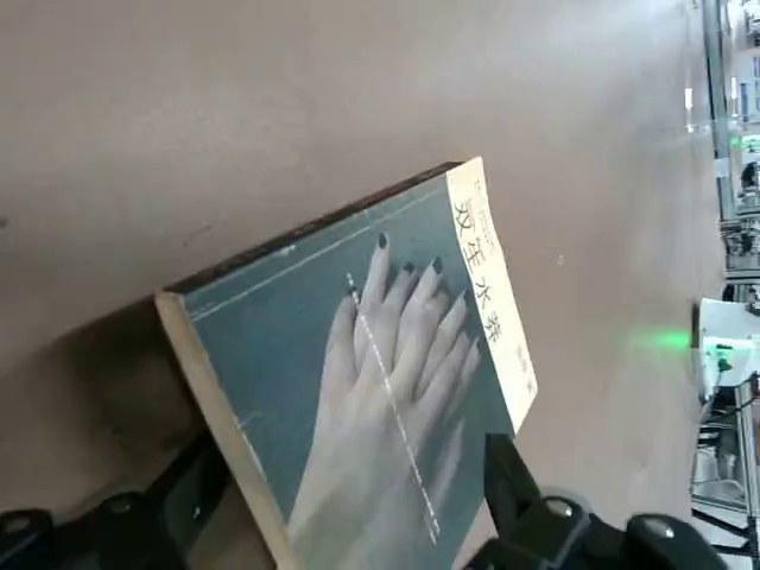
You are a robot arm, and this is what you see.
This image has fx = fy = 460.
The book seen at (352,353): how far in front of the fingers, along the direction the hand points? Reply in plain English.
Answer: In the pointing direction, the distance still to close between the jaws and the book seen at (352,353) is 1.6 cm.
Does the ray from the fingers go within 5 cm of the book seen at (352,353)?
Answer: yes
